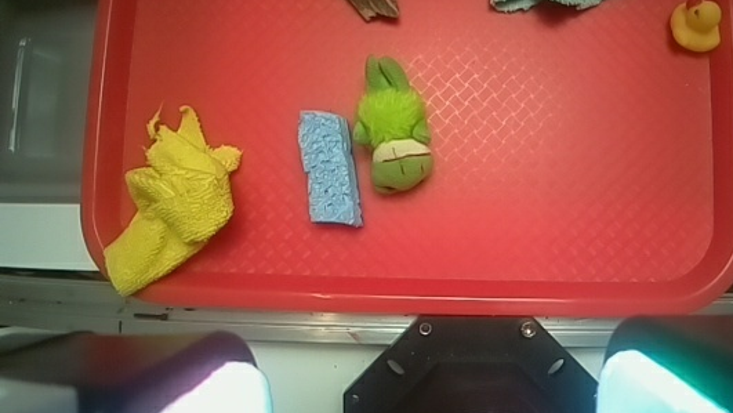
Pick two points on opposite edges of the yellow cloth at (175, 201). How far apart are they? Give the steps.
Physical span ≈ 10.5 cm
Edges: (134, 293), (204, 138)
Span in pixels = √((204 − 134)² + (293 − 138)²) = 170 px
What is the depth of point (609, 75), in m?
0.29
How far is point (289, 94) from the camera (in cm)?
29.0
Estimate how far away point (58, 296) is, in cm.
29.0
